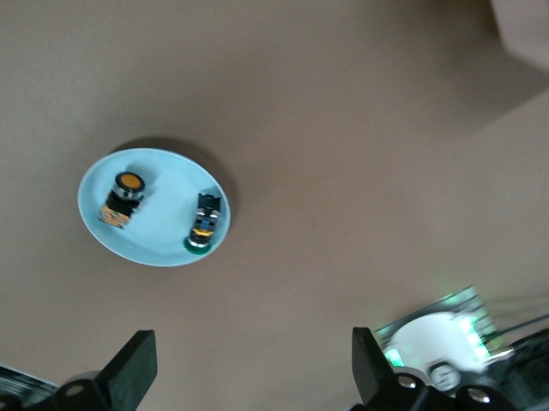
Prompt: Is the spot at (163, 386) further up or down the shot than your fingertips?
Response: The spot at (163, 386) is further down in the shot.

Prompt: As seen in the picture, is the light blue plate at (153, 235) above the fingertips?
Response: Yes.

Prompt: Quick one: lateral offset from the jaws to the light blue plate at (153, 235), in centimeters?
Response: Around 16.5 cm left.

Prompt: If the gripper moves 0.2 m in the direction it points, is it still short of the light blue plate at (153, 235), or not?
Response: yes

